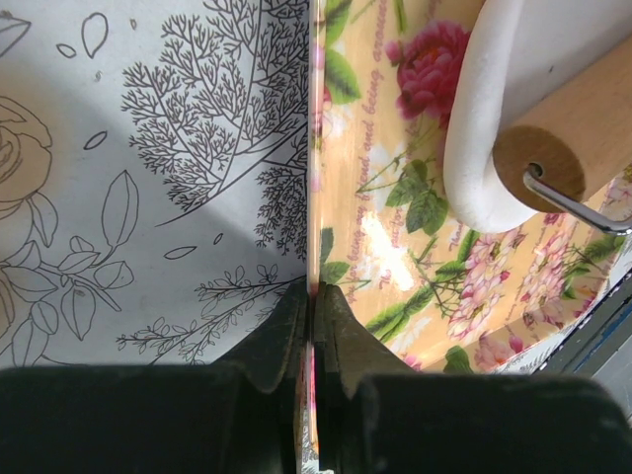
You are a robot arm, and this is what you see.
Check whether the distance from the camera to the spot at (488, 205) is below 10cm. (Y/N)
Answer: N
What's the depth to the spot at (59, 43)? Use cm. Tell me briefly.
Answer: 8.5cm, roughly.
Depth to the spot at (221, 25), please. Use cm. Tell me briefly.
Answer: I'd say 9.8cm.
